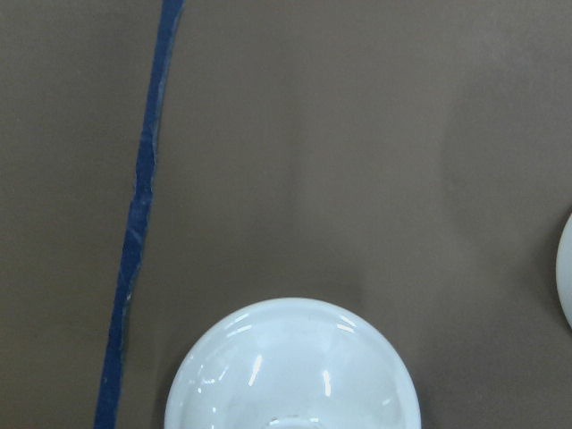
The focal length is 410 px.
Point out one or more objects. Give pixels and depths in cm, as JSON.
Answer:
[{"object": "lid", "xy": [290, 366], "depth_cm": 17.8}]

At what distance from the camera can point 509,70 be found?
0.627 feet

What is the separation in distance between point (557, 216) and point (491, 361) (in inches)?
2.89

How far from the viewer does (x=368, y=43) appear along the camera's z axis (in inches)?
7.51

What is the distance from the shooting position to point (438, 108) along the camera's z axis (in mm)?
191

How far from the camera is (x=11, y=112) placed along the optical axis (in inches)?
7.51

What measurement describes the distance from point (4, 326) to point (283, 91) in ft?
0.551

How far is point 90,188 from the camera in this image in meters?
0.191

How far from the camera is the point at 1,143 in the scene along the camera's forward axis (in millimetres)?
191

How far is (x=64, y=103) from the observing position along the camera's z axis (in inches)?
7.51

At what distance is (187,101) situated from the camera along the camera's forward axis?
0.191 meters

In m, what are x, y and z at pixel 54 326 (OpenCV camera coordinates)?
(-0.106, 0.051, 0.190)

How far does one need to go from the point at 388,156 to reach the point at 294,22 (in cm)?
7.5

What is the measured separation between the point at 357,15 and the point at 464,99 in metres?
0.062

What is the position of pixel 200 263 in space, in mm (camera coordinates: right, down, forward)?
(-39, 21, 190)
